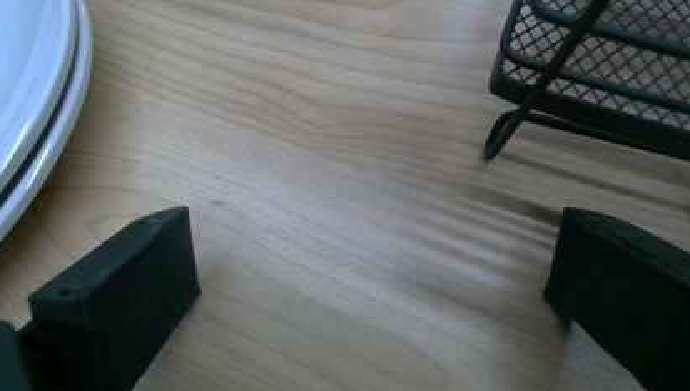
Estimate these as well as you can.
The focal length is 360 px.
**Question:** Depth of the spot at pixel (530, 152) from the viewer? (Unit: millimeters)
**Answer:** 115 mm or so.

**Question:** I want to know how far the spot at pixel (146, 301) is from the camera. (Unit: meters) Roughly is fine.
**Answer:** Estimated at 0.07 m.

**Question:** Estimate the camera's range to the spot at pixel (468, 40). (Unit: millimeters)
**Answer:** 137 mm, roughly.

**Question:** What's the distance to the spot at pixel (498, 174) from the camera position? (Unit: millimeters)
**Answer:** Looks like 111 mm.

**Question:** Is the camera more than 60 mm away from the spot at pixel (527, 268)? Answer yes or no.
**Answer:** yes

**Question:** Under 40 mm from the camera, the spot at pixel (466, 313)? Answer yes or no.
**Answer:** no

